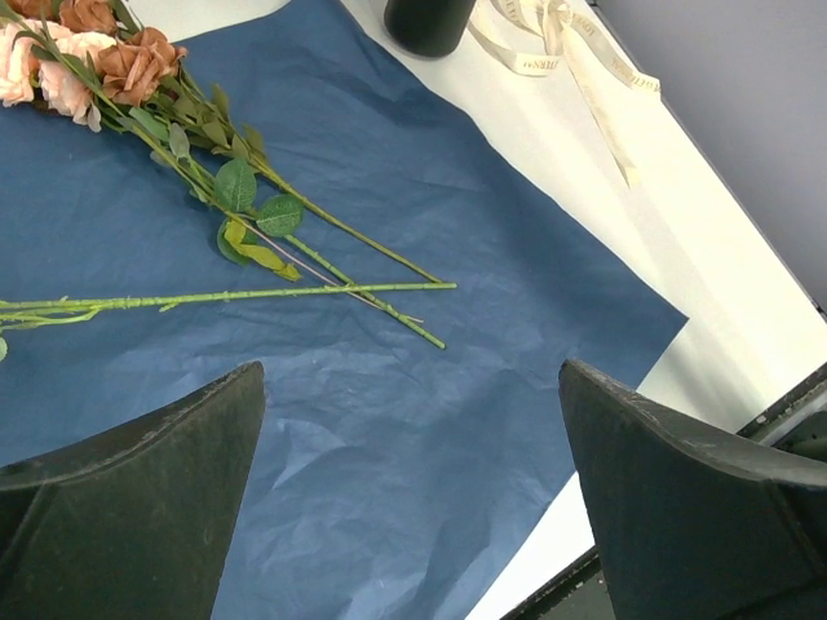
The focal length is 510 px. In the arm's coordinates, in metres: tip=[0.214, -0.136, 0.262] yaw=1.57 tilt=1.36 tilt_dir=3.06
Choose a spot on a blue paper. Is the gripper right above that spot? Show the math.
Blue paper: pixel (411, 459)
Going straight down, the gripper lands at: (305, 486)
Error right in the picture ≈ 0.080 m
Error up in the picture ≈ 0.024 m
Picture right, in the arm's axes = (cos(yaw), sin(yaw)) = (cos(1.57), sin(1.57)) = (0.001, 1.000)
Picture up, in the arm's axes = (-sin(yaw), cos(yaw)) = (-1.000, 0.001)
Move = error right × picture right + error up × picture up = 0.080 × (0.001, 1.000) + 0.024 × (-1.000, 0.001) = (-0.024, 0.080) m
Target = tip + move = (0.214, -0.136) + (-0.024, 0.080) = (0.190, -0.056) m
Length of the move = √((-0.024)² + 0.080²) = 0.084 m
Lined up (within 0.02 m)? 0.084 ≥ 0.02, so no
